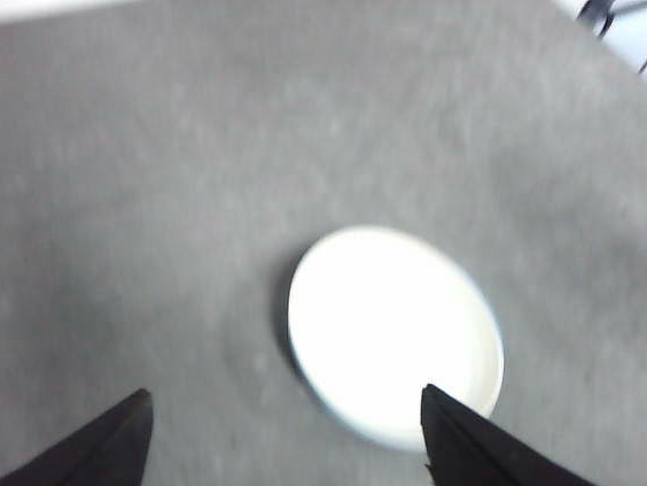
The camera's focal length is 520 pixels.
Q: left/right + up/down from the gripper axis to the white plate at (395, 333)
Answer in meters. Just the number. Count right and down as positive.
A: 0.099, 0.150
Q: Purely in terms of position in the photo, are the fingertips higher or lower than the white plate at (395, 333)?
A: lower
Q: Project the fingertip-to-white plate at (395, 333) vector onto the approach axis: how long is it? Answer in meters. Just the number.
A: 0.333
